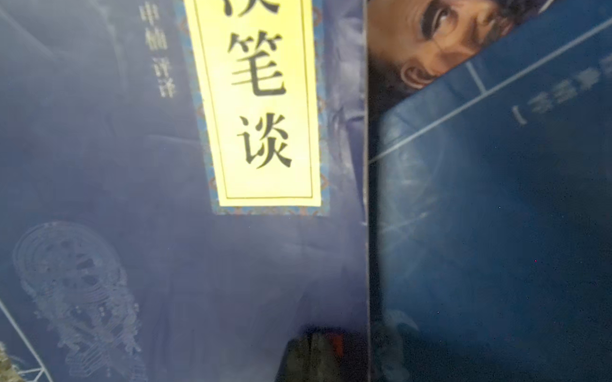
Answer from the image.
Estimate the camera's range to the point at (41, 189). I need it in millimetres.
101 millimetres

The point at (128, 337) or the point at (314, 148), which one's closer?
the point at (314, 148)

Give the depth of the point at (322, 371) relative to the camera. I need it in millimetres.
77 millimetres

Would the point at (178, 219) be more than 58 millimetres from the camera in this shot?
yes

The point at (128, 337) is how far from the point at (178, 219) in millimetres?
51 millimetres

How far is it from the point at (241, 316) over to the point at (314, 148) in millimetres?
57 millimetres

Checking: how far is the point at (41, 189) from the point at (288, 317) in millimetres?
87 millimetres

